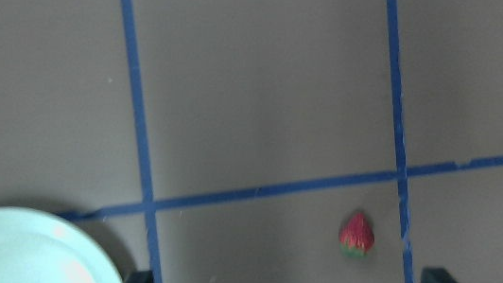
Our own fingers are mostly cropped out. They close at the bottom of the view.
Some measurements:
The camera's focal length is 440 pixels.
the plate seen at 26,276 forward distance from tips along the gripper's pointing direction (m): 0.214
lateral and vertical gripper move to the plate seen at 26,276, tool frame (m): left 0.220, then down 0.103
